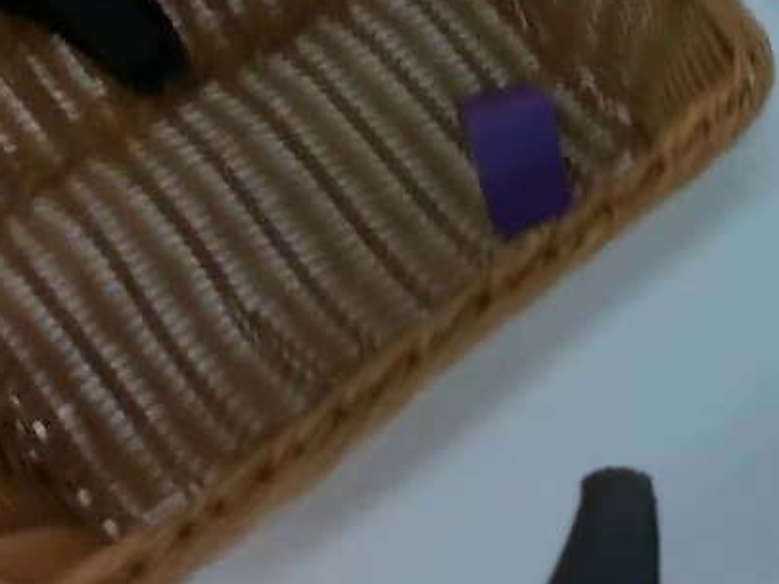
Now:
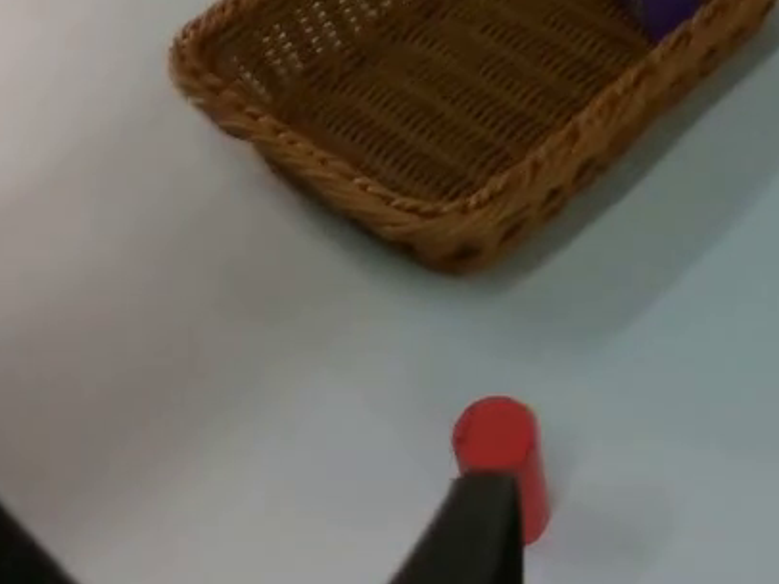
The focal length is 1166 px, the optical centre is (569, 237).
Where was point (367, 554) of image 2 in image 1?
out of view
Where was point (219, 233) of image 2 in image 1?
hidden
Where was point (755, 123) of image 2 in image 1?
out of view
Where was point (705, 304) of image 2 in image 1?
out of view
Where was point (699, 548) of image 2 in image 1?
out of view
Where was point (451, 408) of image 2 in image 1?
out of view
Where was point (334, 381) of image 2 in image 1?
out of view
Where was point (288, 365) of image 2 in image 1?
out of view
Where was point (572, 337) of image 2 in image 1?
out of view
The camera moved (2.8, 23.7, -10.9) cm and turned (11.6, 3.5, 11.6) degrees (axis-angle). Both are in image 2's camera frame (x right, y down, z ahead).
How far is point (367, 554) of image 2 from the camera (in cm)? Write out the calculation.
Same point in image 1: out of view, so can't triangulate
Estimated depth ≈ 42.5 cm
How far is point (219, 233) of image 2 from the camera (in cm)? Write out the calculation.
Same point in image 1: hidden, so can't triangulate
Estimated depth ≈ 53.5 cm
